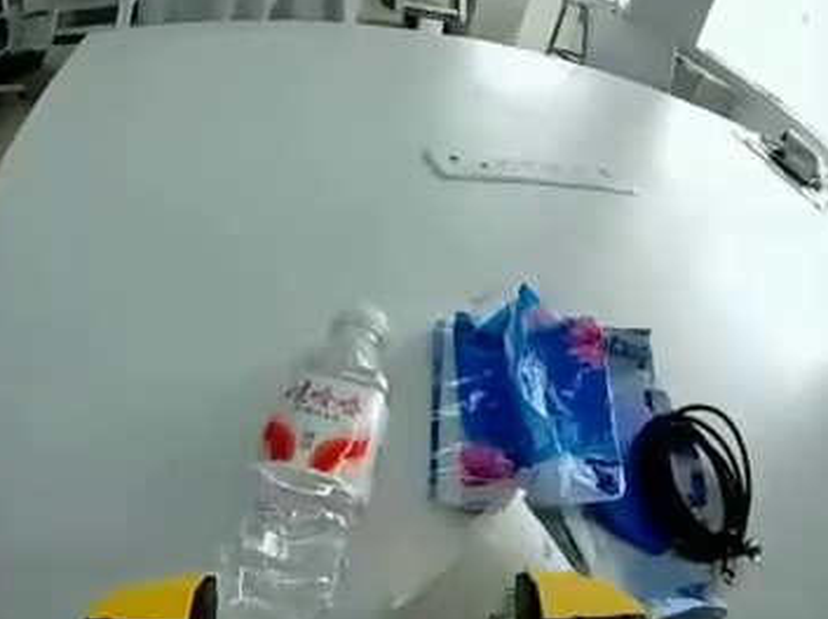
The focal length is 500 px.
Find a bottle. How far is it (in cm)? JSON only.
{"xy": [322, 434], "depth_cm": 19.6}
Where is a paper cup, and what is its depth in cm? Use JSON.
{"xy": [463, 613], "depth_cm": 16.6}
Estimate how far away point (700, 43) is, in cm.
189.6
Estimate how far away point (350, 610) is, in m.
0.204
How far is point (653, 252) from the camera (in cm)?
44.8
